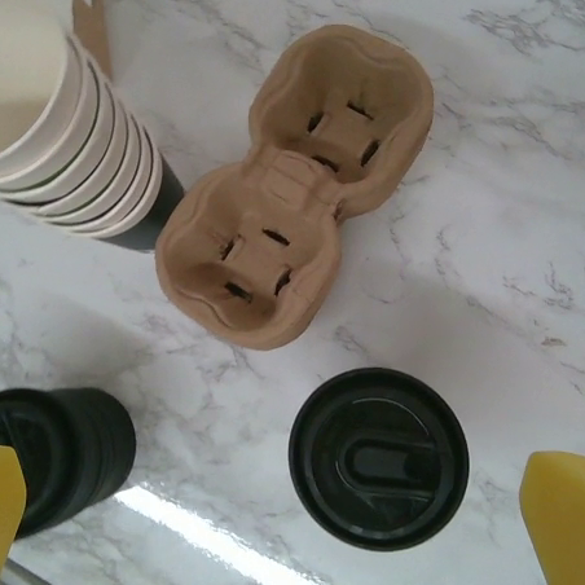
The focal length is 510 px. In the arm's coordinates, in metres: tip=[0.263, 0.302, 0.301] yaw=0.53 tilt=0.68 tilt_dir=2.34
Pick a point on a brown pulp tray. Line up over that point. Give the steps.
Brown pulp tray: at (342, 109)
Going straight down, the gripper lands at: (337, 425)
Gap right in the picture ≈ 0.005 m
Gap up in the picture ≈ 0.215 m
Picture right, in the arm's axes = (cos(yaw), sin(yaw)) = (cos(0.53), sin(0.53)) = (0.863, 0.506)
Picture up, in the arm's axes = (-sin(yaw), cos(yaw)) = (-0.506, 0.863)
Move = gap right * picture right + gap up * picture up = 0.005 * (0.863, 0.506) + 0.215 * (-0.506, 0.863) = (-0.104, 0.188) m
Target = tip + move = (0.263, 0.302) + (-0.104, 0.188) = (0.159, 0.490) m
Length of the move = sqrt((-0.104)^2 + 0.188^2) = 0.215 m
Lined up before moving (within 0.02 m)? 0.215 >= 0.02, so no
